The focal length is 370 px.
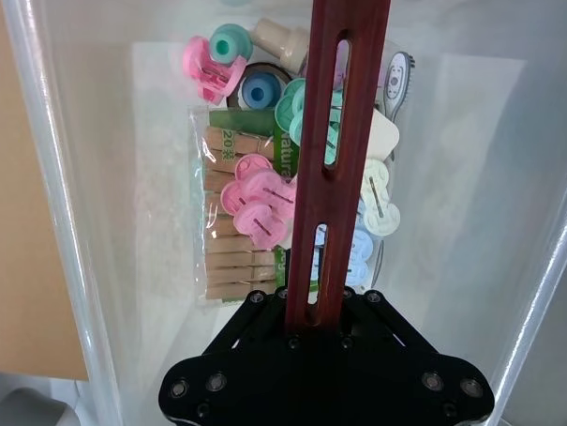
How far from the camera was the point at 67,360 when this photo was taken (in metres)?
0.467

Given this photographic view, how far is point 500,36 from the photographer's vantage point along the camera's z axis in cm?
27.6

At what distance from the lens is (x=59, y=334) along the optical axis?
449 millimetres

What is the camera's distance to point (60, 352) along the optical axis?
18.16 inches

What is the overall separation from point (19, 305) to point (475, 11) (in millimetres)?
547

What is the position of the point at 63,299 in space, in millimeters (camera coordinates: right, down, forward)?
(-258, 102, 427)

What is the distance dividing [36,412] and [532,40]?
71.6cm

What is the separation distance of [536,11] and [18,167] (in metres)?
0.465

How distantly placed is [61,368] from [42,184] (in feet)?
0.846

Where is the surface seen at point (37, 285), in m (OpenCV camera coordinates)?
(-0.282, 0.084, 0.419)

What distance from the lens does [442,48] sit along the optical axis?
0.930ft

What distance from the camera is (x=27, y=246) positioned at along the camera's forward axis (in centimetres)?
39.7

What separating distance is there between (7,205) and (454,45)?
17.43 inches

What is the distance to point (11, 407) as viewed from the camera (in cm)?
50.7

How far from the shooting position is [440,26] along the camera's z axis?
10.94 inches

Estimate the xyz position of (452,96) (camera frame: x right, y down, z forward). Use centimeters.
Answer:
(13.6, -9.4, 29.5)

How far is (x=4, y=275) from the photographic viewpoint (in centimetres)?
41.3

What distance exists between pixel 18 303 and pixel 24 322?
1.10 inches
